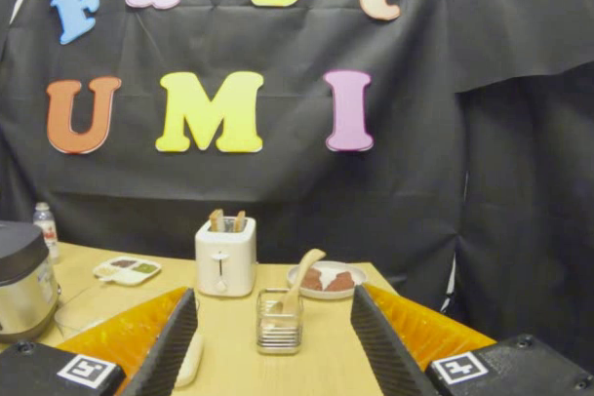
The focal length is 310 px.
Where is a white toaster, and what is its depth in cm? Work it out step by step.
Location: (225, 249)
Opposite edges: (195, 256), (256, 256)
Span in pixels = 256 - 195 = 61 px
Actual span ~ 13.0 cm
Depth = focal length * actual span / span in pixels = 310 * 13.0 / 61 = 66.1 cm
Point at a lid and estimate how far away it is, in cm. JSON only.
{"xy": [9, 252], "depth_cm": 33.1}
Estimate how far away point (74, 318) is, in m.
0.441
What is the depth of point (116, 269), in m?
0.703
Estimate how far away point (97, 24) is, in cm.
92.0
